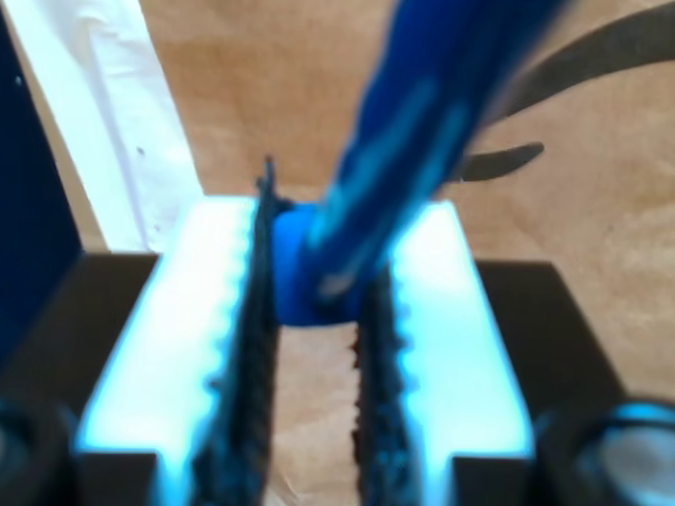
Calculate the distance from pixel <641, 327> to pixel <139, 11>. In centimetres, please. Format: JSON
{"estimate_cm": 22.4}
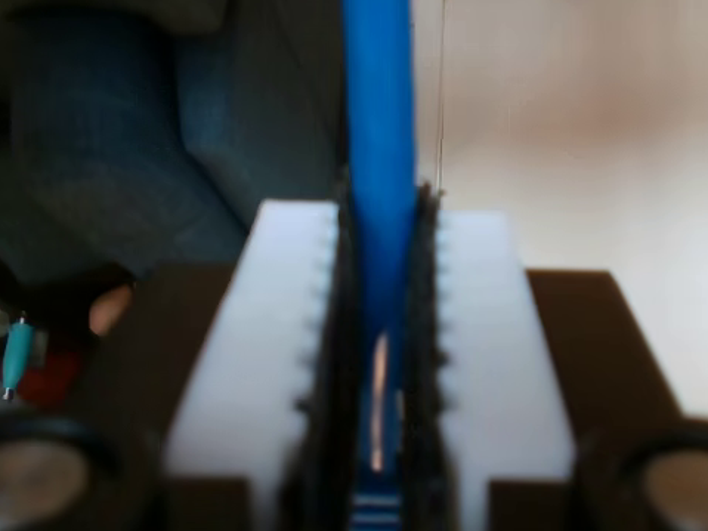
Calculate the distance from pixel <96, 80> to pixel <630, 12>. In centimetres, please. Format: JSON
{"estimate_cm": 129.1}
